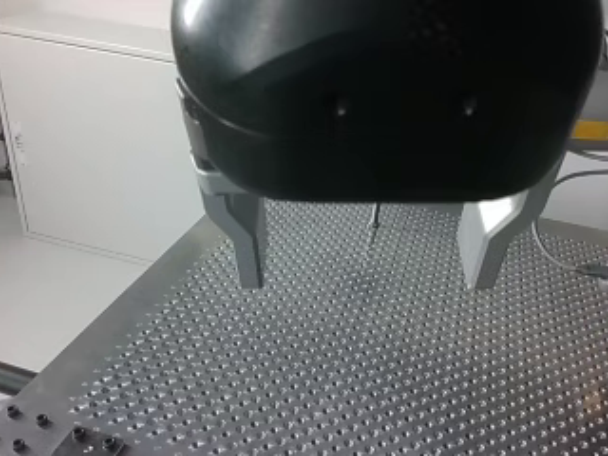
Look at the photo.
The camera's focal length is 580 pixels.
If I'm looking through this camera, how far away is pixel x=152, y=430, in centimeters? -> That's 52.9 cm.
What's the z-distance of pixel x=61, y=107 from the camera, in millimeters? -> About 1929 mm from the camera.
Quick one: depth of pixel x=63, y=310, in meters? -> Its depth is about 1.892 m.
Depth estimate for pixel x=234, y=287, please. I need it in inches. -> The camera is 28.9 in from pixel x=234, y=287.
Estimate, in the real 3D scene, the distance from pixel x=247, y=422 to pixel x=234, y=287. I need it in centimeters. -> My estimate is 22.1 cm.
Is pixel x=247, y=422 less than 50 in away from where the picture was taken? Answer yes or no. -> Yes.
